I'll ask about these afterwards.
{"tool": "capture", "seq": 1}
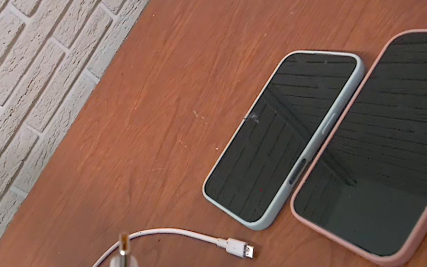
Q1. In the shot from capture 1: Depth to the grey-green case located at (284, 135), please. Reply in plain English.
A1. 31.2 centimetres.

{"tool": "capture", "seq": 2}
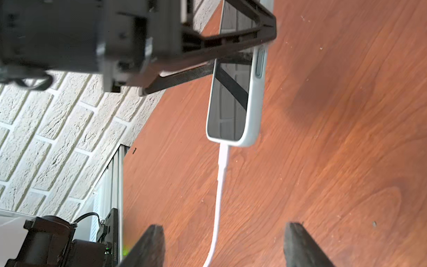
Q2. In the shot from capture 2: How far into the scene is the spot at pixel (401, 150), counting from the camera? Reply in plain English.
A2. It's roughly 15.3 centimetres from the lens.

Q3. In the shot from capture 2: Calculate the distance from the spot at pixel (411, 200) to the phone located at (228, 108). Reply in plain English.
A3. Best guess: 13.0 centimetres.

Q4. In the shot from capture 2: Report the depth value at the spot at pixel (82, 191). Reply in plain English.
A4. Maybe 72.7 centimetres.

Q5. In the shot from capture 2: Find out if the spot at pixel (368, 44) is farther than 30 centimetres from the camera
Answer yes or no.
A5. no

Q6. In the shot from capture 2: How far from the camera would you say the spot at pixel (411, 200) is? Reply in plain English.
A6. I'd estimate 14.1 centimetres.

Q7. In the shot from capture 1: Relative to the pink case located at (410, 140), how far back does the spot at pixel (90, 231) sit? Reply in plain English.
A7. Depth difference is 16.0 centimetres.

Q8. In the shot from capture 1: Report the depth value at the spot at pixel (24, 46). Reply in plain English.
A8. Maybe 60.0 centimetres.

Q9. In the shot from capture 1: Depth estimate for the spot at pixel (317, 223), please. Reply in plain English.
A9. 25.8 centimetres or so.

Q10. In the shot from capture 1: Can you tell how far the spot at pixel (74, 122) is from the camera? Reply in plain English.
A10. Approximately 69.0 centimetres.

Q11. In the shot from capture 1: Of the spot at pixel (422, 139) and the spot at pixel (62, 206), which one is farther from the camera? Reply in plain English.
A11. Farther: the spot at pixel (62, 206)

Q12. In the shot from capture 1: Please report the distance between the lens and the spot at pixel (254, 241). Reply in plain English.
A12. It's about 28.3 centimetres away.

